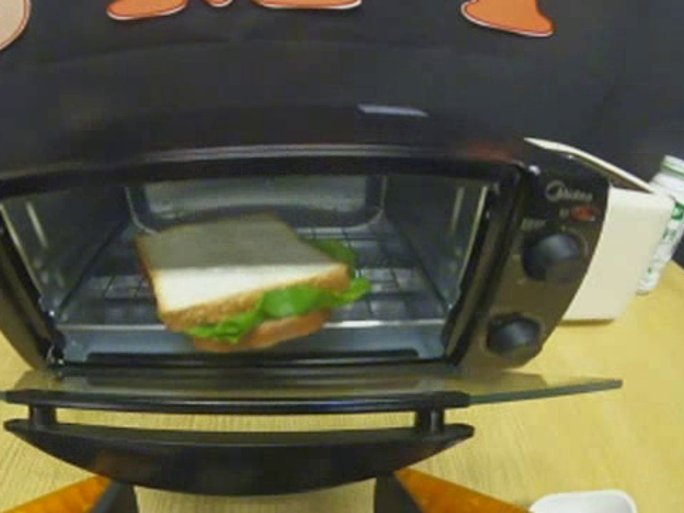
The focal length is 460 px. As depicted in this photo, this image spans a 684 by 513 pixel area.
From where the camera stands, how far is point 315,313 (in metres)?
0.259

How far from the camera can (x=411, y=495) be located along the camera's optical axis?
0.117 meters

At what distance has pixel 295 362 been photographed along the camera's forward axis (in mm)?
295

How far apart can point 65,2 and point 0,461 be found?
0.668 m

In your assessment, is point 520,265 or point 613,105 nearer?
point 520,265

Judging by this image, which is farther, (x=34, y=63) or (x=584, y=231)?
(x=34, y=63)

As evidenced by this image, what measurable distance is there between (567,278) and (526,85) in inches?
20.47

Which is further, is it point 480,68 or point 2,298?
point 480,68

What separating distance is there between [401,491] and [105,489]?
9.2 cm

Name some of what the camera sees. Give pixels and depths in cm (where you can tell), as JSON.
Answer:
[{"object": "black toaster oven", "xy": [538, 258], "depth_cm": 23.9}, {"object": "wire rack", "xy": [106, 301]}, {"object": "bottle", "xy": [669, 216]}, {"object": "white box", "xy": [623, 251], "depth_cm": 34.2}]

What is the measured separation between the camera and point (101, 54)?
1.791 ft

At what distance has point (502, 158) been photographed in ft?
0.731

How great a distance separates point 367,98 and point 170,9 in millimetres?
311

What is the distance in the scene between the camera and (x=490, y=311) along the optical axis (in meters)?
0.269

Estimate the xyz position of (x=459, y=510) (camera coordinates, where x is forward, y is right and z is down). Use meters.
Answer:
(0.105, 0.036, 0.076)

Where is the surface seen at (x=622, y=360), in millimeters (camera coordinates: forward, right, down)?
(365, 267, 96)

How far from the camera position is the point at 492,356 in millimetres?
289

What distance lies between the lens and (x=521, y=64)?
0.608 m
